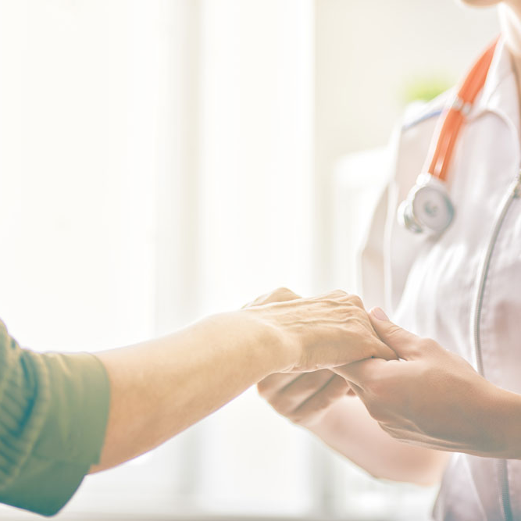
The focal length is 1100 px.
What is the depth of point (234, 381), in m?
0.809
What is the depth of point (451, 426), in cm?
86.6
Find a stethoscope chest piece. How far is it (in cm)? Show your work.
Location: (427, 206)
Edge pixels: (419, 233), (436, 177)
Size in pixels = √((436 - 419)² + (233 - 177)²) = 59 px
Real size ≈ 5.5 cm
Distance from the camera = focal length × real size / size in pixels = 1100 × 5.5 / 59 = 102.5 cm
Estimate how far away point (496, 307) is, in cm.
95.9
